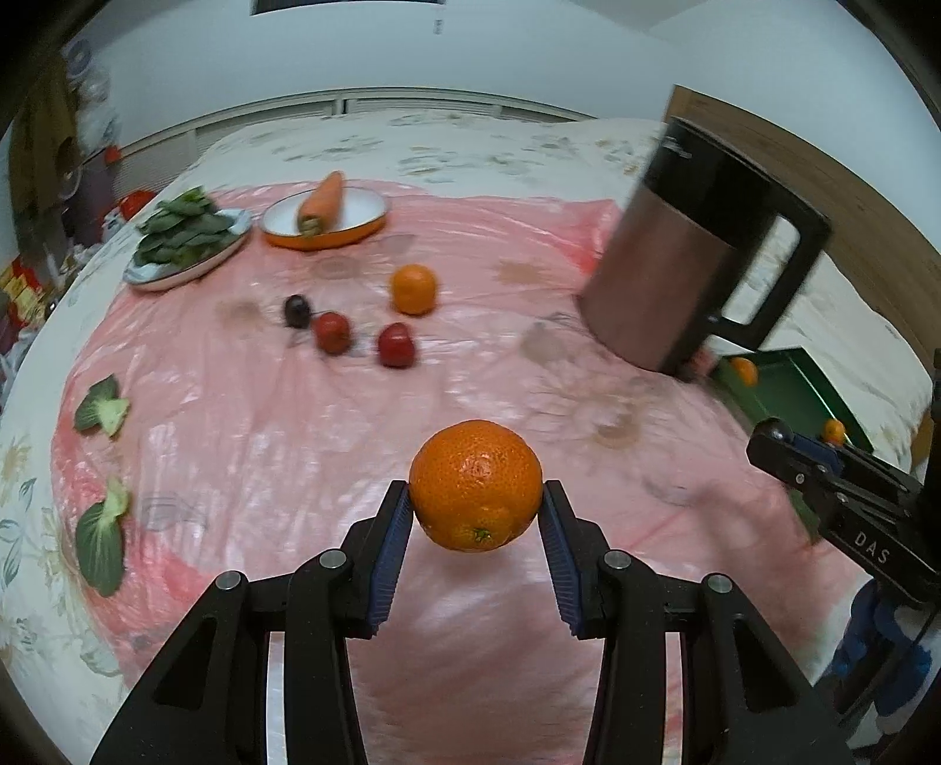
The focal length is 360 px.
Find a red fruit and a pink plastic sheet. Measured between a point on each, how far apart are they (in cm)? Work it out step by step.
Red fruit: at (397, 349), depth ≈ 25.3 cm
Pink plastic sheet: at (253, 445), depth ≈ 20.2 cm
Offset across the image ≈ 11.0 cm
Depth offset = 25.3 − 20.2 = 5.1 cm
Distance = √(offset across the image² + depth offset²) = √(11.0² + 5.1²) = 12.1 cm
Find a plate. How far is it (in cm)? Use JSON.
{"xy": [364, 208], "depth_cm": 41.4}
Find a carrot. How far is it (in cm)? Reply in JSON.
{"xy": [318, 213], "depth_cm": 33.4}
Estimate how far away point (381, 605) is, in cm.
7.0
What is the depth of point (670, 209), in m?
0.235
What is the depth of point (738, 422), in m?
0.284
